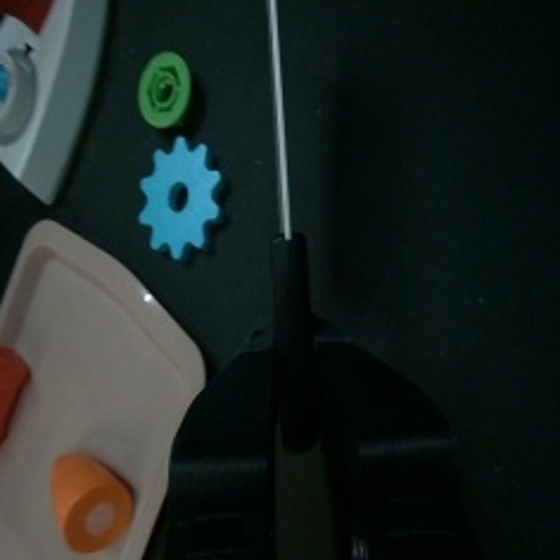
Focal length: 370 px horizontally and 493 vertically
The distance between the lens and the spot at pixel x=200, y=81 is 21.3 centimeters.
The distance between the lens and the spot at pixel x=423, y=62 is 17.7 centimeters.
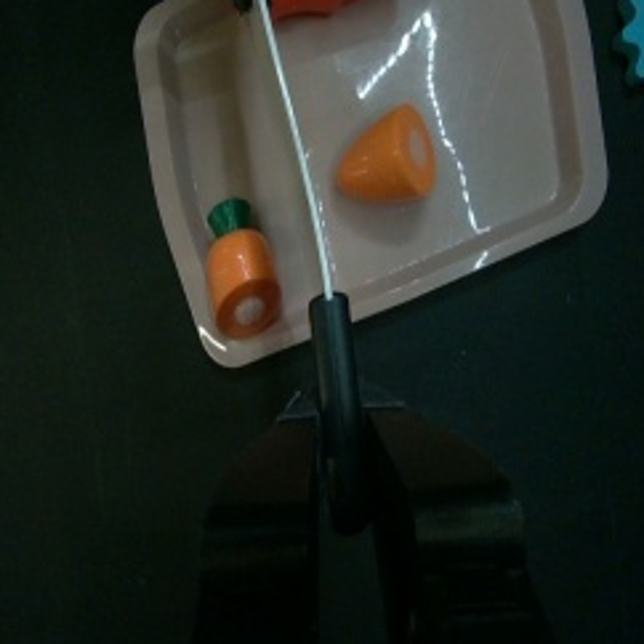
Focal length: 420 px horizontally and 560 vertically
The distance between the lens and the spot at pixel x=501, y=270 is 21.5 centimeters.
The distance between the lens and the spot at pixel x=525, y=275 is 21.4 centimeters.
